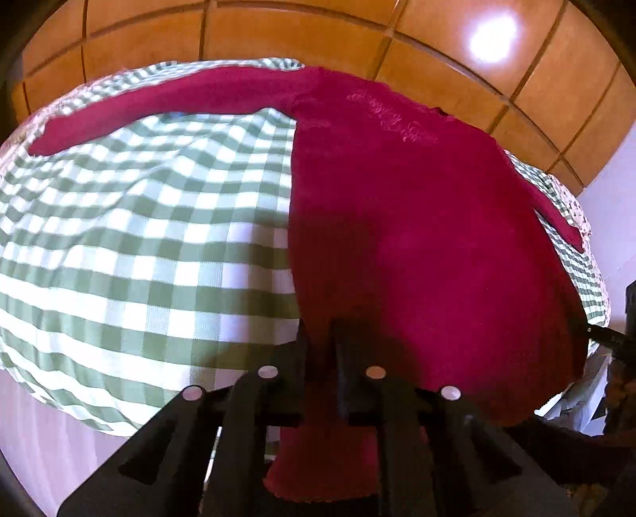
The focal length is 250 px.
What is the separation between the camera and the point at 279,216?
6.39 inches

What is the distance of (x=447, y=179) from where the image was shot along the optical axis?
215 mm

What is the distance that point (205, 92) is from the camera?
20.9cm

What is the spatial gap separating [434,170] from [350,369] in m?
0.223

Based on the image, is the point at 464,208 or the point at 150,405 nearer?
the point at 150,405

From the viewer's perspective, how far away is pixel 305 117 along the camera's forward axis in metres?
0.232

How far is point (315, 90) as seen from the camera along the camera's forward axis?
25.4cm

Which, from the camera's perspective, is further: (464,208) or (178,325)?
(464,208)

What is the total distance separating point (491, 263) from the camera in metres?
0.166

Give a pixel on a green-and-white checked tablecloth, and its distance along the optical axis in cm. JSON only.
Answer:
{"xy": [131, 247], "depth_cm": 12.1}

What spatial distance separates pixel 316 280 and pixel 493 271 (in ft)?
0.485

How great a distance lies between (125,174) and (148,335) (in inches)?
5.59

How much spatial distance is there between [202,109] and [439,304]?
0.297m

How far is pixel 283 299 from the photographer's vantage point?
13.5cm

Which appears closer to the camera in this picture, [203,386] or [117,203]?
[203,386]

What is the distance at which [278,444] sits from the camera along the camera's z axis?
0.094 metres

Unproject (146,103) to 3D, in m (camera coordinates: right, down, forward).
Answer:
(-0.203, -0.195, 0.190)

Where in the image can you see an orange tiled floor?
(301, 35)

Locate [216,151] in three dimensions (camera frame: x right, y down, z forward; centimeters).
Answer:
(-8.4, -9.6, 17.7)
